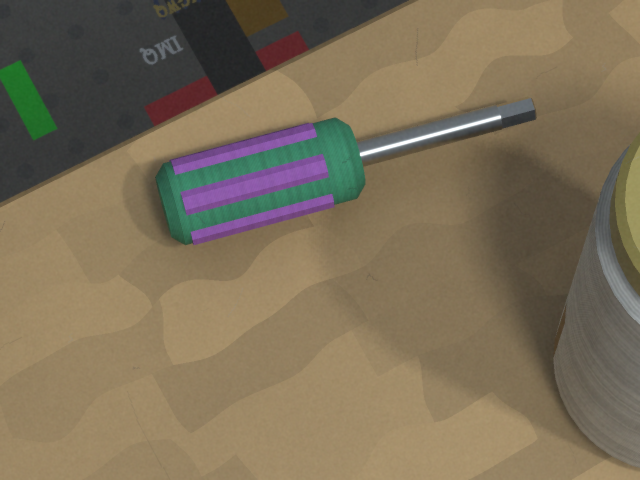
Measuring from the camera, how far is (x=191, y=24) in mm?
1645

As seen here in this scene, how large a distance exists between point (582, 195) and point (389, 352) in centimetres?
7.0

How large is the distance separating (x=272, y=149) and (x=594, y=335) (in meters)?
0.115

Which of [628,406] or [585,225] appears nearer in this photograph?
[628,406]

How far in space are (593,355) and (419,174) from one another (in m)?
0.103

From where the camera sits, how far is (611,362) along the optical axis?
0.597 meters

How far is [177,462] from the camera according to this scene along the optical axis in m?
0.664

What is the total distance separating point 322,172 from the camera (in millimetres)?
666

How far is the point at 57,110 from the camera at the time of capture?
5.333 feet

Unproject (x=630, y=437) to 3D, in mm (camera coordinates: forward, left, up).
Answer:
(636, -79, -50)

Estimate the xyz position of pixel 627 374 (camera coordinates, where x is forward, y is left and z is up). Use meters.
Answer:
(0.594, -0.073, -0.032)

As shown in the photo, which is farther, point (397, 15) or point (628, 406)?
point (397, 15)

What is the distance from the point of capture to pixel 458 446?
2.184 feet

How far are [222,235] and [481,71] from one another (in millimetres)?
90

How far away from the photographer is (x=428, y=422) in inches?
26.30

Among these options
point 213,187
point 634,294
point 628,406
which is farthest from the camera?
point 213,187

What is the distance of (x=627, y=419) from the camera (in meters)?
0.624
